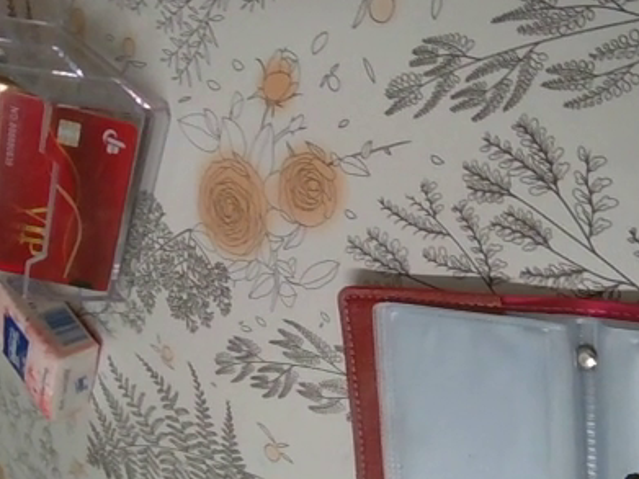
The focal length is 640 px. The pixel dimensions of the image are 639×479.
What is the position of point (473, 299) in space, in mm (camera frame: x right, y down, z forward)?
(45, 18, 187)

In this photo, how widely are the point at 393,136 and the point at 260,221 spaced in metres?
0.07

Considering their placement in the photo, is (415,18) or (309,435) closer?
(415,18)

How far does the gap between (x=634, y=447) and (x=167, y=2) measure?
0.736 feet

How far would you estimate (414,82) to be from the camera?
0.627 ft

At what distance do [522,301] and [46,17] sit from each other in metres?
0.27

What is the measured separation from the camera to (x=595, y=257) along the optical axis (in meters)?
0.17

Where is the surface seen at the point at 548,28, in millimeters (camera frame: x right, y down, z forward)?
(58, -53, 164)

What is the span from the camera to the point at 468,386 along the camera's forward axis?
187mm

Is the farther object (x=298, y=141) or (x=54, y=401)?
(x=54, y=401)

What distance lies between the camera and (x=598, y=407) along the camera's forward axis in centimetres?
16.4

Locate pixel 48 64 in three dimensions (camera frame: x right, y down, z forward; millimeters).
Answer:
(-115, -74, 269)

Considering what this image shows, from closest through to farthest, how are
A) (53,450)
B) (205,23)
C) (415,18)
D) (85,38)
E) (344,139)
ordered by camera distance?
(415,18) → (344,139) → (205,23) → (85,38) → (53,450)

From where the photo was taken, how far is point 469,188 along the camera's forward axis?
7.31 inches

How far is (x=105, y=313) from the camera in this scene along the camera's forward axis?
0.33 meters

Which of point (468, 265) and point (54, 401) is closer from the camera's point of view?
point (468, 265)

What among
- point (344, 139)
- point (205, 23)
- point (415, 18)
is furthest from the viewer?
point (205, 23)

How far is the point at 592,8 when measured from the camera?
0.513 ft

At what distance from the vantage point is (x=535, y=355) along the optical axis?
0.17 meters

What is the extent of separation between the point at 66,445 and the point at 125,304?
0.463 feet

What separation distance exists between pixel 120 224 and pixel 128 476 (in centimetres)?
15.3

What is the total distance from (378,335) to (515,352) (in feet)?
0.15

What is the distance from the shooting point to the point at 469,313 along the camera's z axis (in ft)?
0.60
